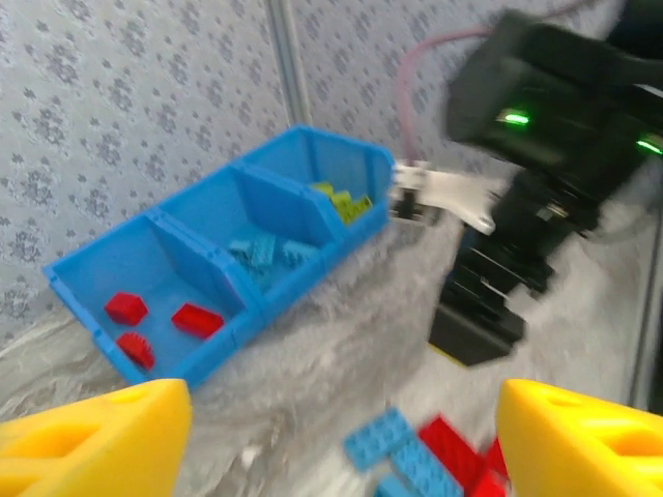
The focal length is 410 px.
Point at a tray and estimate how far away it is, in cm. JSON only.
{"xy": [239, 329], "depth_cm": 47.3}
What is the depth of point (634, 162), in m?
0.220
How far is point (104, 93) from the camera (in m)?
0.608
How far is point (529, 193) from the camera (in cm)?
24.9
